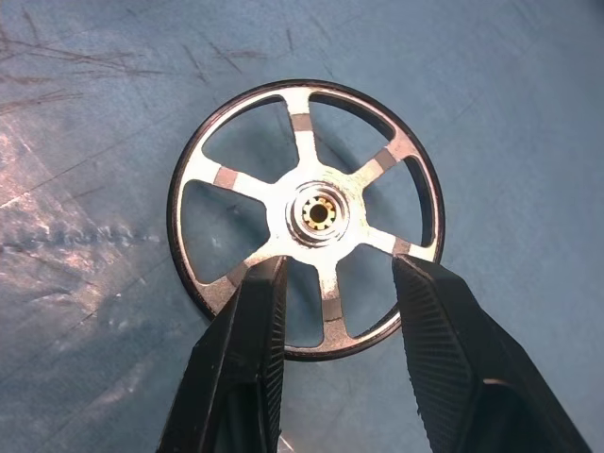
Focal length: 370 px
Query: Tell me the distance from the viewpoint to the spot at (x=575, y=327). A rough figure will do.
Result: About 21 cm.
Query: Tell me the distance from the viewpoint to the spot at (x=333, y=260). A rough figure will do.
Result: About 11 cm.
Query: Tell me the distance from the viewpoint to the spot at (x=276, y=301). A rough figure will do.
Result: About 8 cm.
